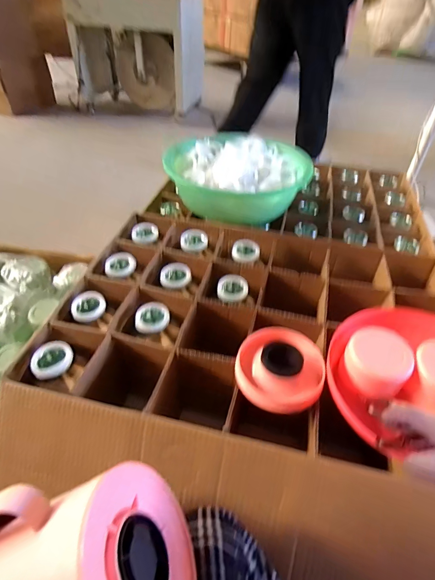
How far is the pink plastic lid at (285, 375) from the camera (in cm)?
49.1
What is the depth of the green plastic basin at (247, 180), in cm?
87.6
